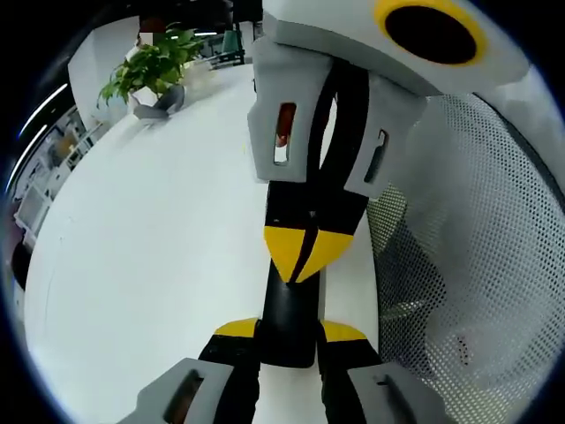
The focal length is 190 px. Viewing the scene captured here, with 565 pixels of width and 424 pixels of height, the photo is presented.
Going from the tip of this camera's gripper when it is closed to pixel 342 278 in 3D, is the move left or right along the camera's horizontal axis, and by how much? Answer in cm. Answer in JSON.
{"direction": "right", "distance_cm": 4.5}

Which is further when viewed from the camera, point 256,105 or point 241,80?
point 241,80

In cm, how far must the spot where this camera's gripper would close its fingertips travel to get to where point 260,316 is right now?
3.2

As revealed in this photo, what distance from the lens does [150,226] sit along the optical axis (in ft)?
0.590

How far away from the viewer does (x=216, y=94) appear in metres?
0.451

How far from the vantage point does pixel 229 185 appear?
0.211 metres

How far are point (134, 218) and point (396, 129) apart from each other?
0.957 feet

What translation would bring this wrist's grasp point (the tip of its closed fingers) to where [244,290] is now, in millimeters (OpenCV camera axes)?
(-37, 3, 21)

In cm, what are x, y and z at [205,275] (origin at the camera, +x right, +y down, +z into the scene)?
(-7.8, 4.4, 15.1)

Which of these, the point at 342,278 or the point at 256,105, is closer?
the point at 256,105

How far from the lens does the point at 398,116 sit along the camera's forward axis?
66 millimetres

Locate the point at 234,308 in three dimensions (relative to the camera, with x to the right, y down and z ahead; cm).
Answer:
(-4.7, 6.7, 13.7)

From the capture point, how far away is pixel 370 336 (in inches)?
4.78

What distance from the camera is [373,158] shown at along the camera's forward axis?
86 mm

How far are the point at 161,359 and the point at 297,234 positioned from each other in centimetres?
16.5

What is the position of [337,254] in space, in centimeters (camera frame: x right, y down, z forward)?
(2.9, 1.8, 11.5)

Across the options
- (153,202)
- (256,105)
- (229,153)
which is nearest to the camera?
(256,105)

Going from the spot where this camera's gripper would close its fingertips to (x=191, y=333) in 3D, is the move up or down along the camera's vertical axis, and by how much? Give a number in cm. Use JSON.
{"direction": "down", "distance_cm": 4.0}

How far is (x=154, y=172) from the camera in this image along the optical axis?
23.7 centimetres

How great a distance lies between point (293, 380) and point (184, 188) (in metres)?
0.241

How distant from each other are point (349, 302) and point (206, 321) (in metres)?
0.119

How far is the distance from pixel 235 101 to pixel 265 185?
346 millimetres

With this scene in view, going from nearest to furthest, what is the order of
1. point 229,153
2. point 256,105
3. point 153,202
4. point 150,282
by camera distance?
1. point 256,105
2. point 150,282
3. point 153,202
4. point 229,153

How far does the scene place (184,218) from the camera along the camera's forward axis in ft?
0.608

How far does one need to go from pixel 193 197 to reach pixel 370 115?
0.673 ft

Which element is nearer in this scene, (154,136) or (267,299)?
(267,299)

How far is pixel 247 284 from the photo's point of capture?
0.486 feet
